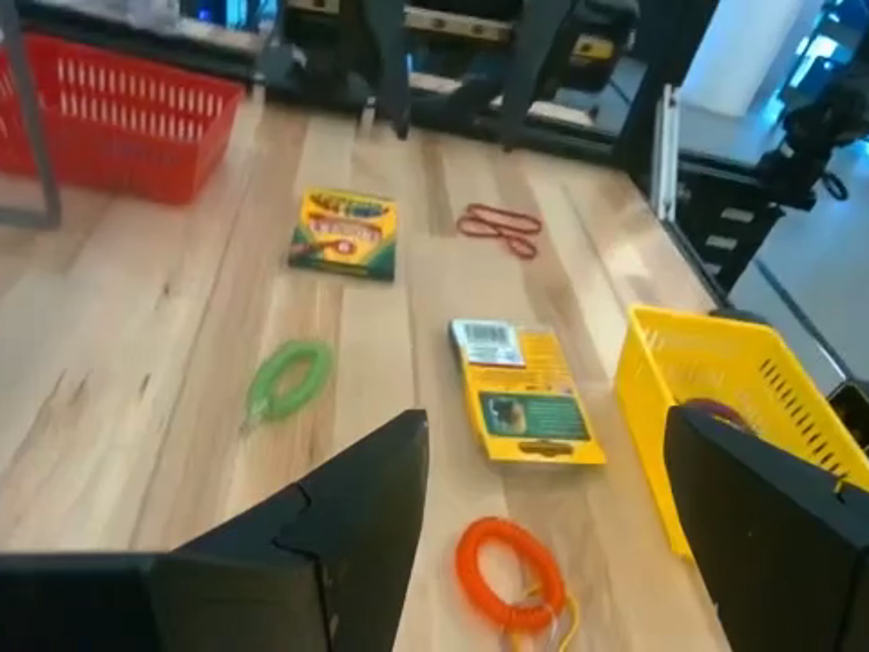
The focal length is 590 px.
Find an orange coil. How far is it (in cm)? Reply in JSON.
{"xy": [524, 618], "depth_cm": 24.8}
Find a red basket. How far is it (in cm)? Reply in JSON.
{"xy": [149, 138], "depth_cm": 37.3}
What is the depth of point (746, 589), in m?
0.08
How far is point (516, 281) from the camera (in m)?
0.46
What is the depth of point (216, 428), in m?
0.28
